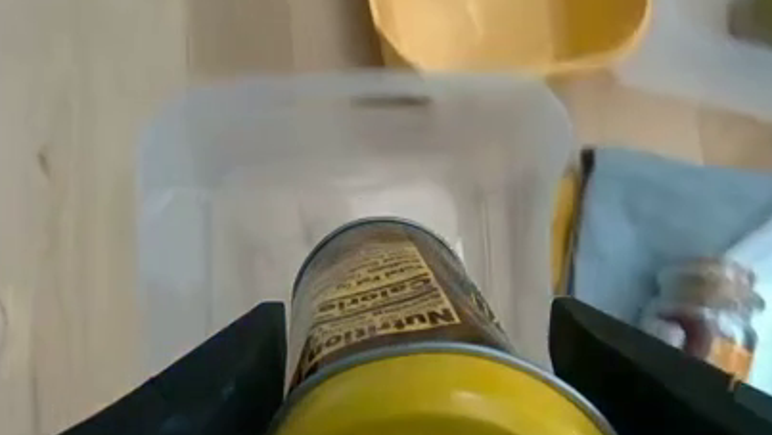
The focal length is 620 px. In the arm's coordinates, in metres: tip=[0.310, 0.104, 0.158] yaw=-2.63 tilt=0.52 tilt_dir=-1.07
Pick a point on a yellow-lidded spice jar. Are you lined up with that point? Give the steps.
Yellow-lidded spice jar: pixel (407, 384)
Where the gripper would land: (418, 331)
Error right in the image ≈ -0.006 m
Error up in the image ≈ -0.006 m
Image right, in the arm's axes = (cos(yaw), sin(yaw)) = (cos(-2.63), sin(-2.63)) = (-0.872, -0.490)
Image up, in the arm's axes = (-sin(yaw), cos(yaw)) = (0.490, -0.872)
Move = error right · image right + error up · image up = -0.006 · (-0.872, -0.490) + (-0.006) · (0.490, -0.872) = (0.002, 0.008) m
Target = tip + move = (0.310, 0.104) + (0.002, 0.008) = (0.312, 0.112) m
Distance to move = √(0.002² + 0.008²) = 0.008 m
Lined up (within 0.02 m)? 0.008 < 0.02, so yes
